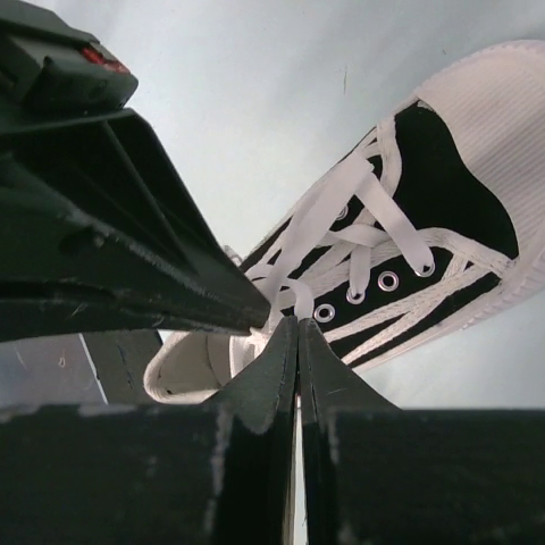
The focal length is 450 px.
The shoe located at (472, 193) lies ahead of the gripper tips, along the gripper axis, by 5 cm.
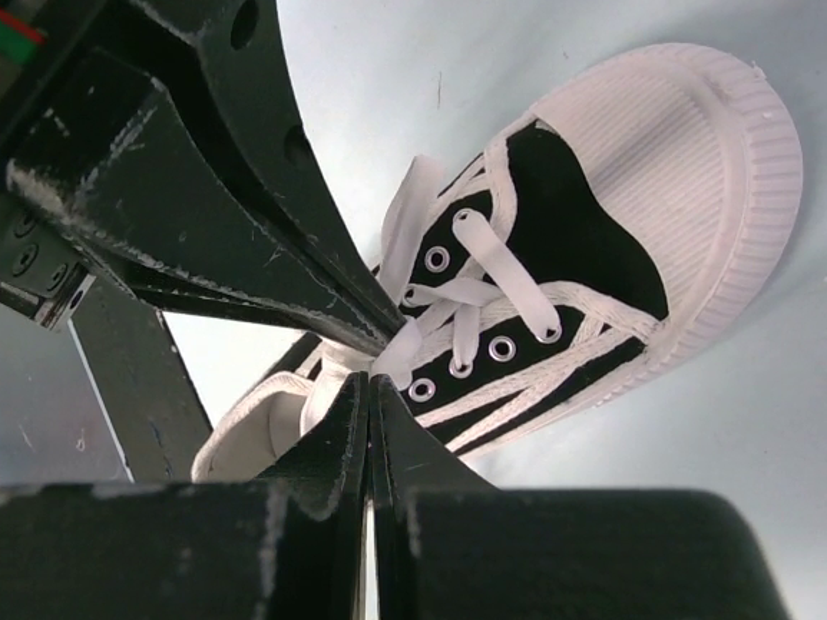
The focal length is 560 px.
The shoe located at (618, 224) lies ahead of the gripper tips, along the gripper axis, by 5 cm.
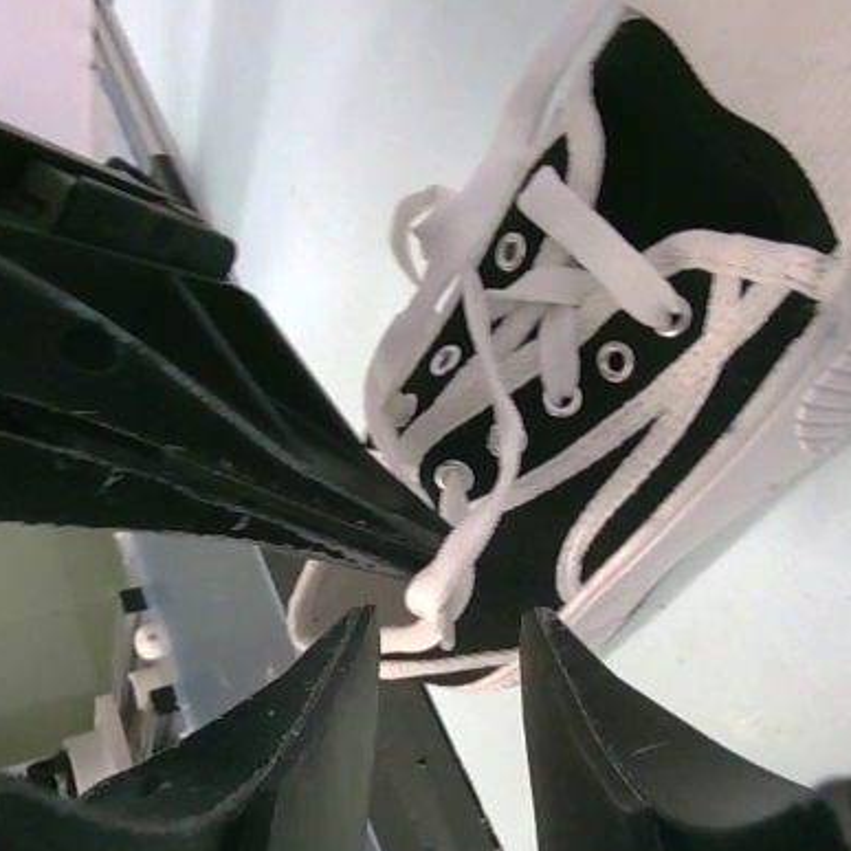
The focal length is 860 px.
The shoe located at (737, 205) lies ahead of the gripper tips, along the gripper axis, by 7 cm.
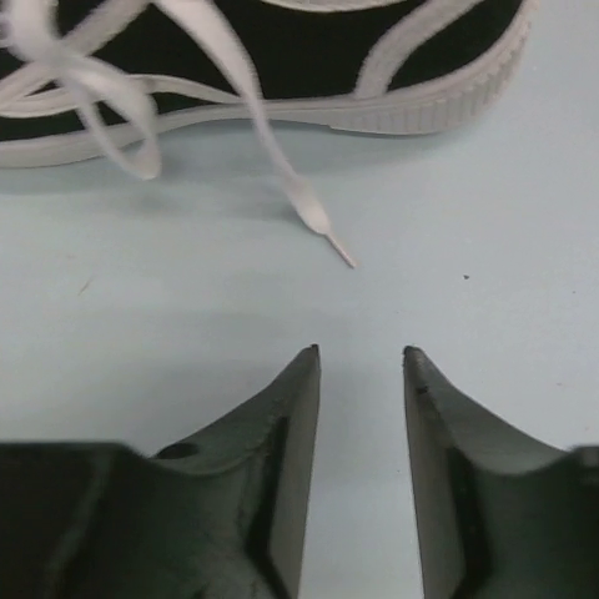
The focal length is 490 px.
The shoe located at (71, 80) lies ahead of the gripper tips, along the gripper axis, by 5 cm.
